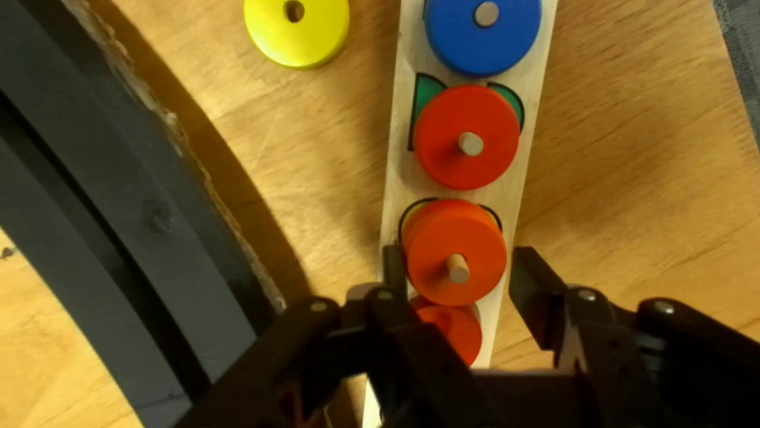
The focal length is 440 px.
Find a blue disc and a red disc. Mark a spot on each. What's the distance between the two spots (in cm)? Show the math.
Blue disc: pixel (468, 47), depth ≈ 14.5 cm
Red disc: pixel (445, 149), depth ≈ 15.4 cm
Difference across the image ≈ 3.3 cm
Depth difference = 15.4 - 14.5 = 0.9 cm
Total distance = √(difference across the image² + depth difference²) = √(3.3² + 0.9²) = 3.4 cm
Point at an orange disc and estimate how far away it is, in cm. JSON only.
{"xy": [442, 249], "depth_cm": 15.6}
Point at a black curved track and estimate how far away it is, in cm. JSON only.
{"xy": [160, 196], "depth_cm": 14.1}
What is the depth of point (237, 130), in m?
0.17
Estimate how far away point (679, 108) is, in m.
0.17
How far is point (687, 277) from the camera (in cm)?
19.6
